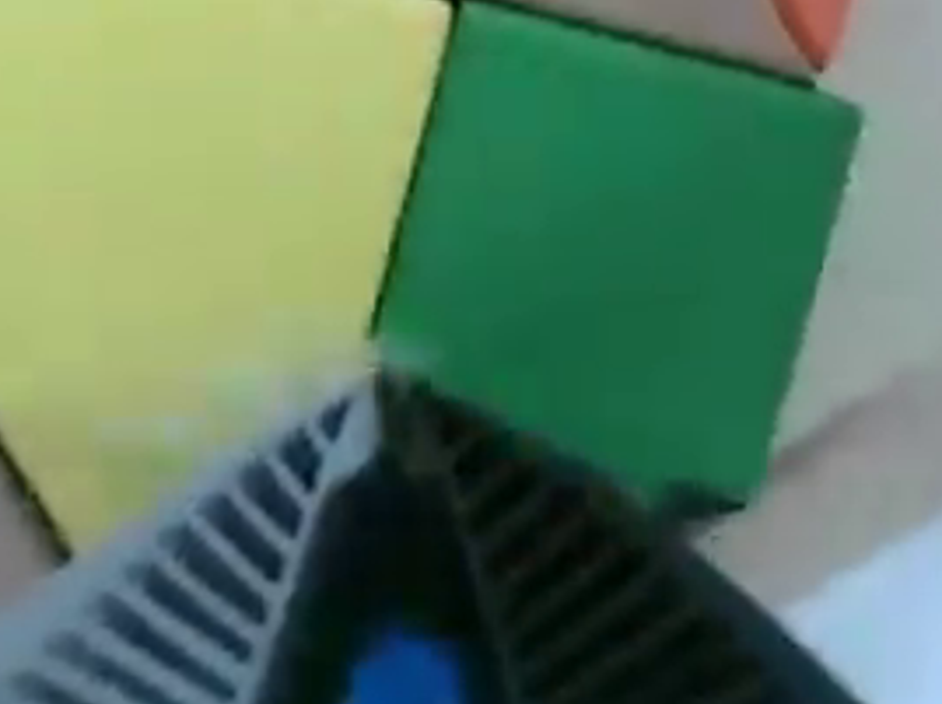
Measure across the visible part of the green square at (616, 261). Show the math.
Real span ≈ 3.3 cm
Edge pixels: (407, 203), (808, 316)
Span in pixels = √((808 - 407)² + (316 - 203)²) = 417 px
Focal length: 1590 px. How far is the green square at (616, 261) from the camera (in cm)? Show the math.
Distance = focal length × real span / span in pixels = 1590 × 3.3 / 417 = 12.6 cm
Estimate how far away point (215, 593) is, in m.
0.11
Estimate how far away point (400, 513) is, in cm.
12.1
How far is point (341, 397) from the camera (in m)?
0.12
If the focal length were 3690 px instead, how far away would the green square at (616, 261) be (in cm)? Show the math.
Distance = focal length × real span / span in pixels = 3690 × 3.3 / 417 = 29.2 cm
